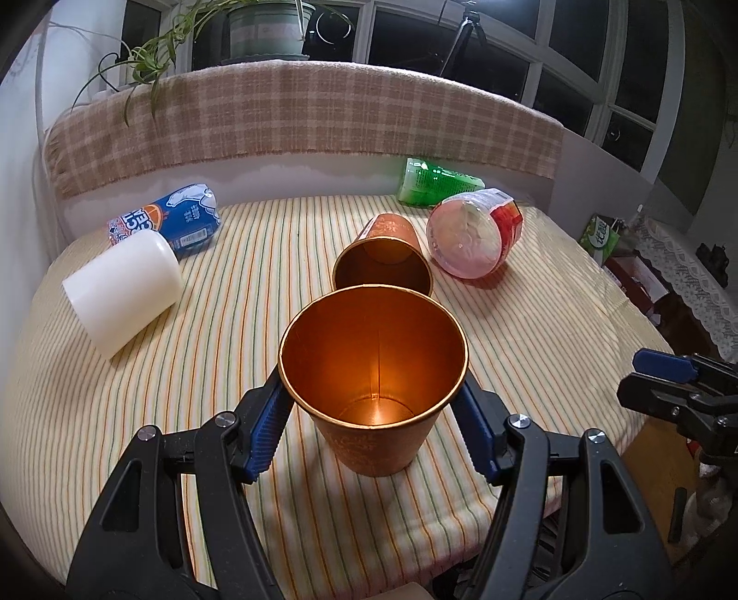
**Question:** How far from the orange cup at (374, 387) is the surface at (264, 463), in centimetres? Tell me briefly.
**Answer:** About 9.4 centimetres apart.

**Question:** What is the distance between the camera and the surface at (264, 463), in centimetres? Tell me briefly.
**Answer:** Somewhere near 7.3 centimetres.

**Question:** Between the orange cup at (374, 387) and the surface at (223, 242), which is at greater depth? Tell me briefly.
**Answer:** The farther one is the surface at (223, 242).

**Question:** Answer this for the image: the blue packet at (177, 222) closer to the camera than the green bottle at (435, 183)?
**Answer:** Yes.

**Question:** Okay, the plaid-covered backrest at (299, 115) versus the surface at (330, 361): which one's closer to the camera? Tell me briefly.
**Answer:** The surface at (330, 361), by the look of it.

